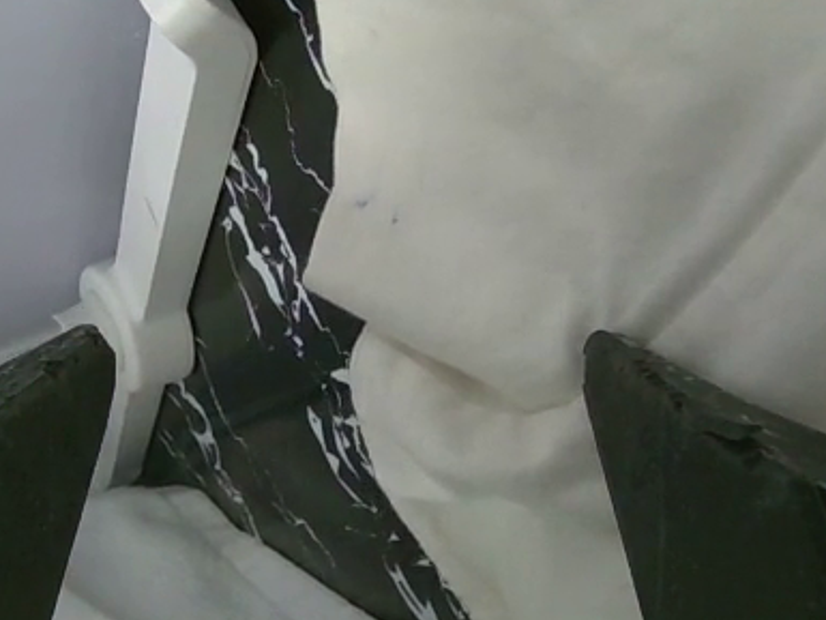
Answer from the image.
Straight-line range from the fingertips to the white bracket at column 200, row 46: 10.6 cm.
